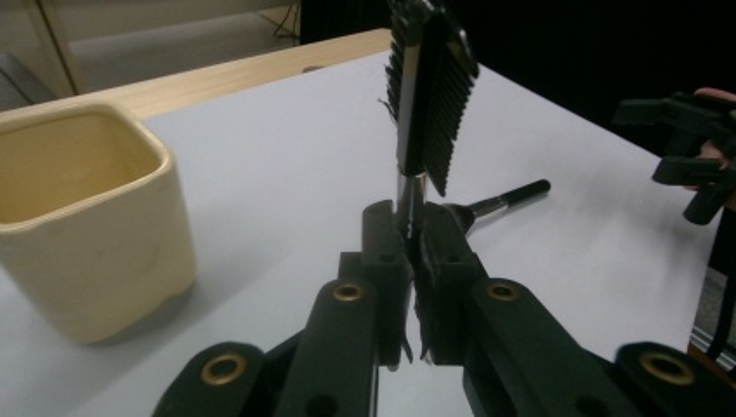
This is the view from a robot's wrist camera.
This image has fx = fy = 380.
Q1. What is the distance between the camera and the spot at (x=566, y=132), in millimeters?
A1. approximately 527 millimeters

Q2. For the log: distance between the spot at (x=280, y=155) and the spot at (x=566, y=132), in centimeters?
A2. approximately 40.0 centimeters

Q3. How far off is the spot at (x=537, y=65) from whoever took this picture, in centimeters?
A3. approximately 101.3 centimeters

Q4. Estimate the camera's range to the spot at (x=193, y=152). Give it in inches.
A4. approximately 14.0 inches

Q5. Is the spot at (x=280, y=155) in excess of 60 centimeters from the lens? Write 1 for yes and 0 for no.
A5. 0

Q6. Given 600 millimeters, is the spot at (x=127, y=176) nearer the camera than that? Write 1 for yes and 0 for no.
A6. 1

